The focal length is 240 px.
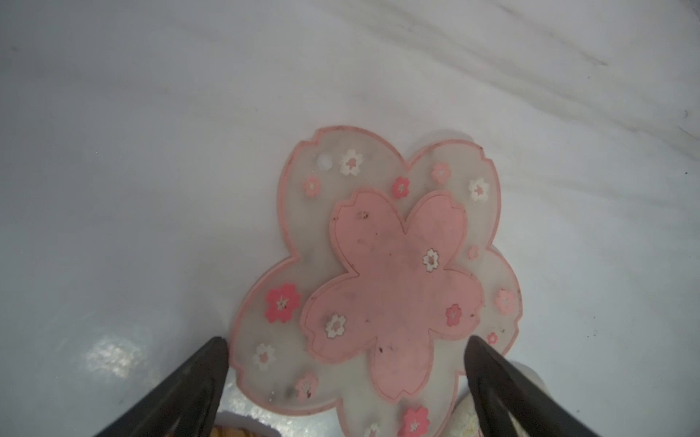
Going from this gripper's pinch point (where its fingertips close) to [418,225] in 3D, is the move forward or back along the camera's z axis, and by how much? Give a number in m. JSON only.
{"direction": "forward", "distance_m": 0.031}

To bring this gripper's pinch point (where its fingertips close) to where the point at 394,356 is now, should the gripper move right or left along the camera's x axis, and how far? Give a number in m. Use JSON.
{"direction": "right", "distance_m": 0.025}

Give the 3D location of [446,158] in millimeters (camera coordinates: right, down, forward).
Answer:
(53, -27, 131)

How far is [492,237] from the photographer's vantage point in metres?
0.142

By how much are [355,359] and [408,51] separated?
14.3 cm

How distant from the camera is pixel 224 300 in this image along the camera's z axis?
9.8cm

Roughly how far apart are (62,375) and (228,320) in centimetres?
5.2

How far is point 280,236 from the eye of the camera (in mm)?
104

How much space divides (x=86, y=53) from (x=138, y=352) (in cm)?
9.8

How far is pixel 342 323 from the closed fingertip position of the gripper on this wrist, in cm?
2.0

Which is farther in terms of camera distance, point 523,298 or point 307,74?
point 523,298

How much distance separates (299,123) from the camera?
106mm

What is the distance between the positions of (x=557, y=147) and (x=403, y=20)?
0.414 feet

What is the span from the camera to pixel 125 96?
0.086 m

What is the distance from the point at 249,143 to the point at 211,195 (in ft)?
0.079

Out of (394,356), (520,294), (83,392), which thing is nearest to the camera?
(83,392)

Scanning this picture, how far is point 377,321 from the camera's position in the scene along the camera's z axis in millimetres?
119

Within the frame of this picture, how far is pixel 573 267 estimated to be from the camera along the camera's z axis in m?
0.167

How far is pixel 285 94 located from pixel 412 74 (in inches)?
2.54

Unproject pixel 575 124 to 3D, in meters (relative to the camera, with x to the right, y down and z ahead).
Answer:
(0.154, -0.056, 0.166)

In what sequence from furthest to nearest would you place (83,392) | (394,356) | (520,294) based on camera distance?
1. (520,294)
2. (394,356)
3. (83,392)

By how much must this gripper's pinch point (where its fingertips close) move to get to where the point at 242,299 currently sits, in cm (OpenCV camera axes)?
(-4.2, -1.8, 0.6)

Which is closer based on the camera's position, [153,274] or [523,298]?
[153,274]

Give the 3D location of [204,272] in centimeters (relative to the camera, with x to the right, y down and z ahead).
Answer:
(-5.5, 2.2, 9.5)

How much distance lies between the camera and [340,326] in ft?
0.372

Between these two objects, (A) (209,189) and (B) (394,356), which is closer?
(A) (209,189)

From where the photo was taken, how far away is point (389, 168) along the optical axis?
12.0cm
